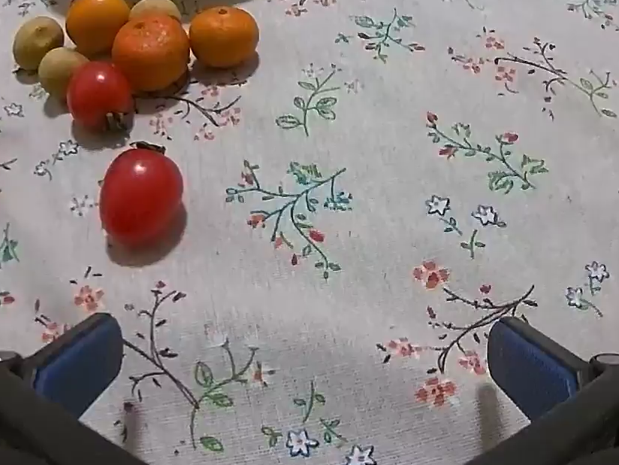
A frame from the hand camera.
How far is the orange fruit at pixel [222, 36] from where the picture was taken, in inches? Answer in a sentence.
The orange fruit at pixel [222, 36] sits 9.6 in from the camera.
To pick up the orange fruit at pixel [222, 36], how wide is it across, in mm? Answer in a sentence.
Measured across, the orange fruit at pixel [222, 36] comes to 32 mm.
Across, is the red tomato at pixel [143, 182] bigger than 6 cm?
No.
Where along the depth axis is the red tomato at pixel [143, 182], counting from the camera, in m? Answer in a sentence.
The z-distance from the camera to the red tomato at pixel [143, 182] is 0.190 m.
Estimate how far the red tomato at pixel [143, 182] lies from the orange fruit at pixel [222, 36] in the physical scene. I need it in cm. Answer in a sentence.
The straight-line distance between the orange fruit at pixel [222, 36] and the red tomato at pixel [143, 182] is 8.7 cm.
